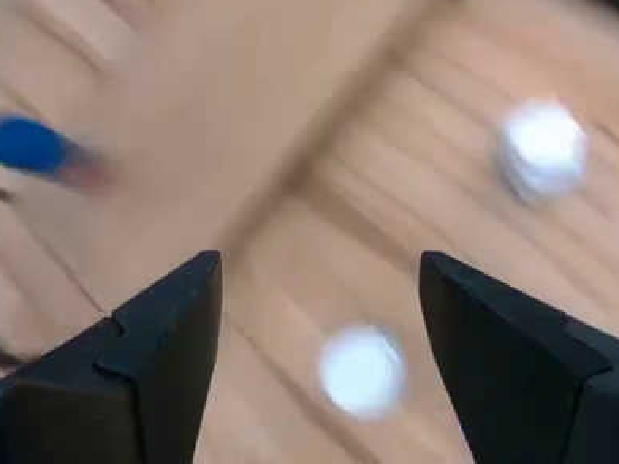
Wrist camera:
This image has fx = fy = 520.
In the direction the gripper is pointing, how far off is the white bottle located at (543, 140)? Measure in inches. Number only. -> 8.5
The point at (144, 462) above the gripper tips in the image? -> no
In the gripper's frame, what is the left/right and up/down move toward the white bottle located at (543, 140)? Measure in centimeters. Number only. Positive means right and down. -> (15.6, 3.2)
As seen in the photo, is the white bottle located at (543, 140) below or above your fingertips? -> above
